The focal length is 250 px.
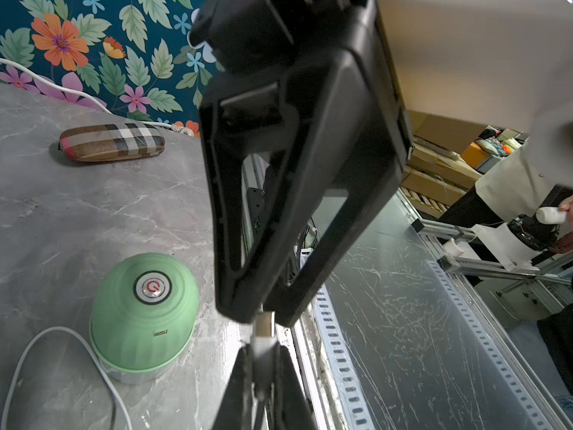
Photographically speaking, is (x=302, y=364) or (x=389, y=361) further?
(x=389, y=361)

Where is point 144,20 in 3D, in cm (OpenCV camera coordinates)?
(-26.4, -33.6, 45.1)

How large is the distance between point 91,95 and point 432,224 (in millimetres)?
905

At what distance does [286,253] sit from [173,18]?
55.6 cm

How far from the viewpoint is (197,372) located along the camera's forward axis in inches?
10.78

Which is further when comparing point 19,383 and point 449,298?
point 449,298

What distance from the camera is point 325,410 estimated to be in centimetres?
30.6

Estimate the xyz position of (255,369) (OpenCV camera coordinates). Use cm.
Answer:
(-1.0, 4.7, 8.1)

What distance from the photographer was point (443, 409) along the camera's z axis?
38.1cm

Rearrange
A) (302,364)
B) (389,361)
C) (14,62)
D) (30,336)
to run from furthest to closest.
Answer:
(14,62) > (389,361) > (302,364) > (30,336)

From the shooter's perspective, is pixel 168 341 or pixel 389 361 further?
pixel 389 361

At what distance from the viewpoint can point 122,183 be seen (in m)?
0.40

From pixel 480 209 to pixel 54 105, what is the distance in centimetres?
148.5

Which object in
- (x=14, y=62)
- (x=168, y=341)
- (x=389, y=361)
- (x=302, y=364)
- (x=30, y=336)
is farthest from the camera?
(x=14, y=62)

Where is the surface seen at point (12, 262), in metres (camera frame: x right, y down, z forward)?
(-0.304, 0.049, 0.258)

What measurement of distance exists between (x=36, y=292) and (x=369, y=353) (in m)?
0.43

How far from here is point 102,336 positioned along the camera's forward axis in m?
0.19

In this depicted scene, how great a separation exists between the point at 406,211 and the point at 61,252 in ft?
2.66

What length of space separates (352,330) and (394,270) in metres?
0.21

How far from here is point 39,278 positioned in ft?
0.85

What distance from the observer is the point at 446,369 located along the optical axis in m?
0.44

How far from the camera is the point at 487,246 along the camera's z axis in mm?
767

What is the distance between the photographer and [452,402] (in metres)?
0.40
